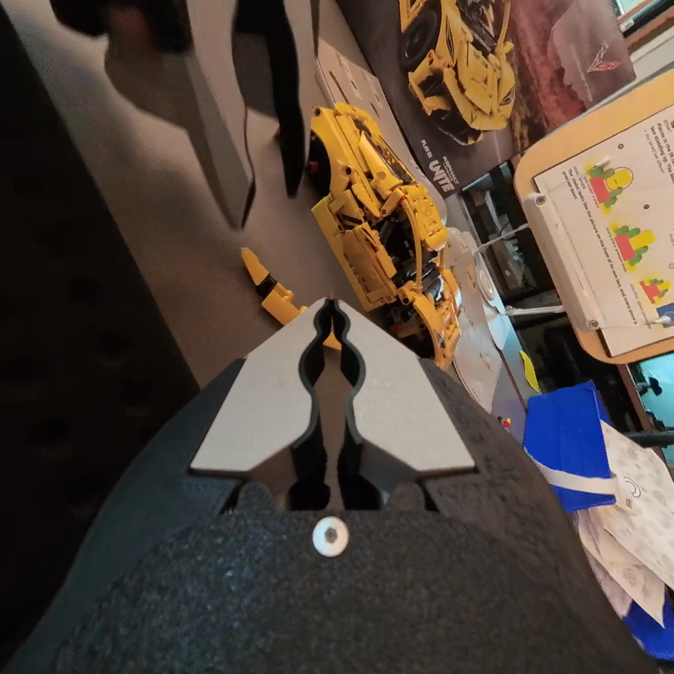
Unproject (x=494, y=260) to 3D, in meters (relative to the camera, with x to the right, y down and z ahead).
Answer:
(1.957, -0.960, 3.645)

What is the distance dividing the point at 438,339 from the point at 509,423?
28.8 cm

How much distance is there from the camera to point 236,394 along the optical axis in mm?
83

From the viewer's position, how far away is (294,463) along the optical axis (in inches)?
2.75

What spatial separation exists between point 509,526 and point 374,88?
0.570 meters

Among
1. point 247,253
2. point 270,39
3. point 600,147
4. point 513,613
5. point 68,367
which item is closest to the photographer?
point 513,613

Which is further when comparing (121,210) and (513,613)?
(121,210)

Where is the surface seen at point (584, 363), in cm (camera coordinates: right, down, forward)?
(179.3, 18.8, 213.4)

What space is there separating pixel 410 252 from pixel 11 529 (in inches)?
11.50

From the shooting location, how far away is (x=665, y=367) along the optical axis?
2.384 meters

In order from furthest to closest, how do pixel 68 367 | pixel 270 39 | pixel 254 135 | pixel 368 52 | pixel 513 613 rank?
pixel 368 52
pixel 254 135
pixel 270 39
pixel 68 367
pixel 513 613

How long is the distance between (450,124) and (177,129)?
0.446 meters

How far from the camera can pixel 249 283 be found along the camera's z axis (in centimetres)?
18.6

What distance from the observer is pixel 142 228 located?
0.149m

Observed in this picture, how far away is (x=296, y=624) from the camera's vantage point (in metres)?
0.041

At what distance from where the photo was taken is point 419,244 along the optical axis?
0.789ft

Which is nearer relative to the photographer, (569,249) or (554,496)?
(554,496)

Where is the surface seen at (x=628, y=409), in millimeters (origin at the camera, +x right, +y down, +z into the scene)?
(1590, 392, 1609)

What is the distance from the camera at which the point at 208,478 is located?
0.063 m

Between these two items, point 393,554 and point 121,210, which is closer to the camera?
point 393,554

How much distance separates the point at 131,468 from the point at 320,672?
0.052 metres

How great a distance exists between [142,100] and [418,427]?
0.165 meters

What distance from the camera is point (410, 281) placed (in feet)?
0.846
